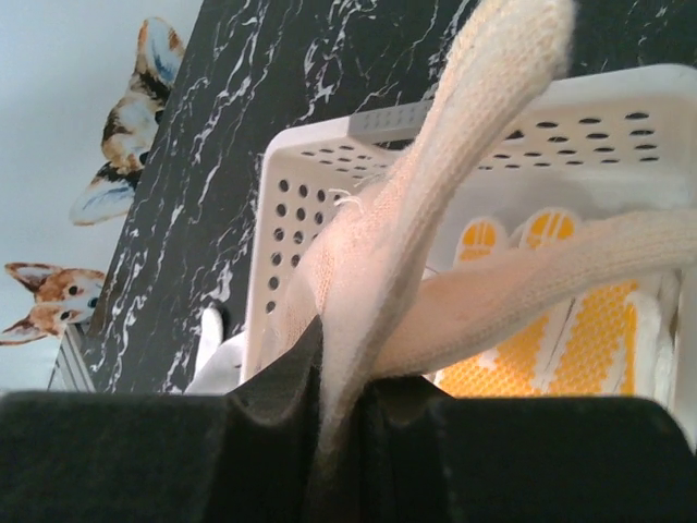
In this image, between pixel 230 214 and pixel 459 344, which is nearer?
pixel 459 344

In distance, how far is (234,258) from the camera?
404mm

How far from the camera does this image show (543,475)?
0.030 metres

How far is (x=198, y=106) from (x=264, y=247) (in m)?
0.293

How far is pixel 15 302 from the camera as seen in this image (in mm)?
599

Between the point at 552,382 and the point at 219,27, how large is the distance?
46.2 centimetres

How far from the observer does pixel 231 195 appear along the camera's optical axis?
0.414m

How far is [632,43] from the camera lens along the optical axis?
205 millimetres

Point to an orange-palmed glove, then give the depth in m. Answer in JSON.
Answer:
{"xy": [594, 338], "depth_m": 0.183}

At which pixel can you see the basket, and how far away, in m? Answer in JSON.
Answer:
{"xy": [327, 163], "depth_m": 0.261}

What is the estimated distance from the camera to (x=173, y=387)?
0.460m

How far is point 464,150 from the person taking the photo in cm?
8.1

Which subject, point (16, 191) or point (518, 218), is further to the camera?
point (16, 191)

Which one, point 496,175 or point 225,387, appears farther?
point 225,387

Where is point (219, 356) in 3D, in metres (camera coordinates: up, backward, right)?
(-0.082, -0.387, -0.118)

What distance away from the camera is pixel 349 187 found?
291mm

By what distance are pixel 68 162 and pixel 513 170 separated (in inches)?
21.91

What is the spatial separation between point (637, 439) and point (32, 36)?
611 millimetres

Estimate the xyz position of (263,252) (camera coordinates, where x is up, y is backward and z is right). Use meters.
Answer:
(0.008, -0.253, -0.051)
